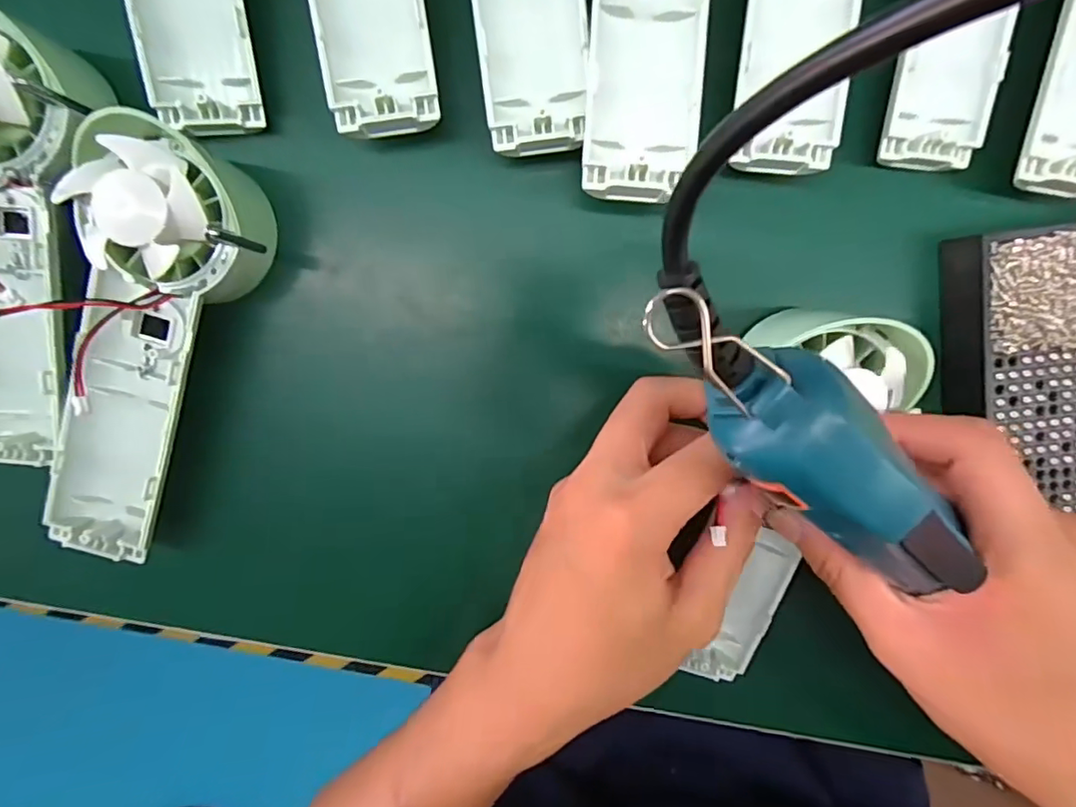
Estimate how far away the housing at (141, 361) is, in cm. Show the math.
Edges: (213, 154), (49, 539)
Real size ≈ 17.1 cm
Apparent size = √((213 − 49)² + (539 − 154)²) = 418 px
Focal length ≈ 550 px
Distance from the camera = focal length × real size / apparent size = 550 × 17.1 / 418 = 22.5 cm
